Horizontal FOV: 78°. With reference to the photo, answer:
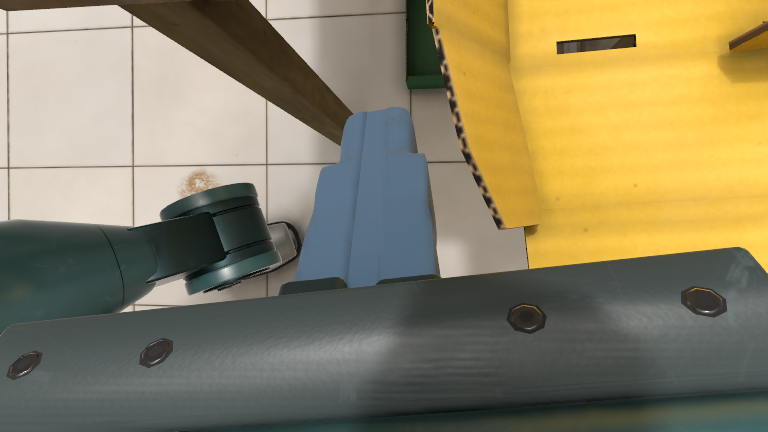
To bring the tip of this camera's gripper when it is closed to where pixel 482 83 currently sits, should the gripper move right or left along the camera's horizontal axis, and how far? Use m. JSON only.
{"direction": "right", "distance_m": 0.032}

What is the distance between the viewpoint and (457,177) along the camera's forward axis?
93.4 cm

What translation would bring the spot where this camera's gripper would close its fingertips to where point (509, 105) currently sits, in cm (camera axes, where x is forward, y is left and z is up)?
(1.6, -4.5, 1.4)

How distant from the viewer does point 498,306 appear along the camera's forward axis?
62mm

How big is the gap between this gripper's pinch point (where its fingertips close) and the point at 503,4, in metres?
0.07

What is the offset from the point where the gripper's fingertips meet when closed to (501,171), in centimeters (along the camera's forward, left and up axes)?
(-0.1, -3.8, -1.1)

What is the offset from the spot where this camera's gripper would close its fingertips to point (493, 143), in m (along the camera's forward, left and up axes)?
(-0.001, -0.035, -0.002)

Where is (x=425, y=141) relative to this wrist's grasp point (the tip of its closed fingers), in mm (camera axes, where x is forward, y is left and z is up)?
(790, -83, 123)

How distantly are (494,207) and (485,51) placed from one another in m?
0.06

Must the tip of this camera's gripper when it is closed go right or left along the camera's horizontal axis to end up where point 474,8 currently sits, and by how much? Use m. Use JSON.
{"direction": "right", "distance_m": 0.030}

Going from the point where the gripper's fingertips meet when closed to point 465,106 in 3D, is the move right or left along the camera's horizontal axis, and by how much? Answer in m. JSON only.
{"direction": "right", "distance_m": 0.025}

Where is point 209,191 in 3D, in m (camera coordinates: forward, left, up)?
(0.474, 0.175, 0.025)

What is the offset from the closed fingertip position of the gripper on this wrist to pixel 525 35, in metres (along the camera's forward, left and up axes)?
(0.026, -0.053, 0.042)

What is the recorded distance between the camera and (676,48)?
0.17 metres

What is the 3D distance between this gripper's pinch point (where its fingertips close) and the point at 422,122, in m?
0.81

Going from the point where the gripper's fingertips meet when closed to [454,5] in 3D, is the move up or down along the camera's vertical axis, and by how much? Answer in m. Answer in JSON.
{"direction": "up", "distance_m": 0.040}

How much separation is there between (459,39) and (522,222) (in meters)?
0.06

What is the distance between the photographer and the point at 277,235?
93.1 cm

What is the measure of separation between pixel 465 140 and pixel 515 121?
0.131ft

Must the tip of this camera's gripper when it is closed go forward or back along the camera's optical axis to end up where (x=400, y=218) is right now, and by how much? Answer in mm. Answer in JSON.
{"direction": "back", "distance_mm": 51}
